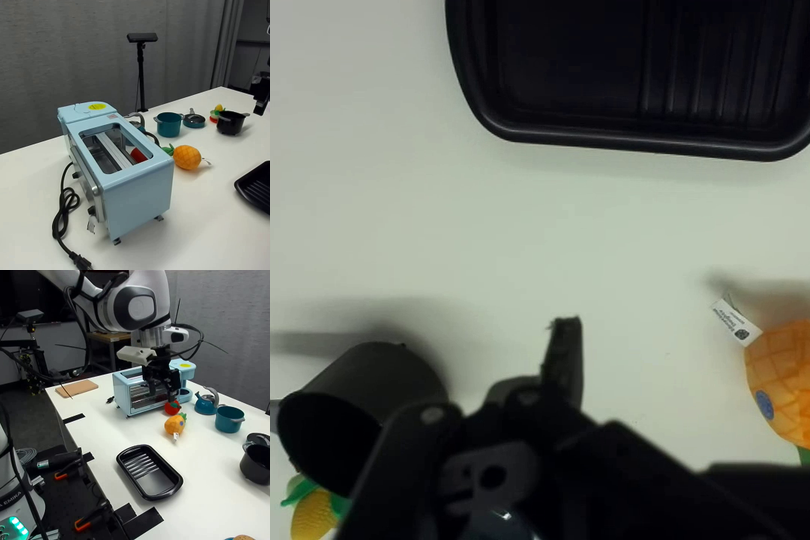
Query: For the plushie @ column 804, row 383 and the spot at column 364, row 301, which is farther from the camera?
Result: the spot at column 364, row 301
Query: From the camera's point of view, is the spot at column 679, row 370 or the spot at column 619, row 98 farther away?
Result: the spot at column 679, row 370
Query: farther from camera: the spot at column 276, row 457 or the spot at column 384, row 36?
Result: the spot at column 276, row 457
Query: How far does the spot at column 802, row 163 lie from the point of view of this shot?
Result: 37.4 cm
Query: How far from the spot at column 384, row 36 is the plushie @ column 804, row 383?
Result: 37.9 cm
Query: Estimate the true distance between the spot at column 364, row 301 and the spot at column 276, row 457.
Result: 23.2 cm
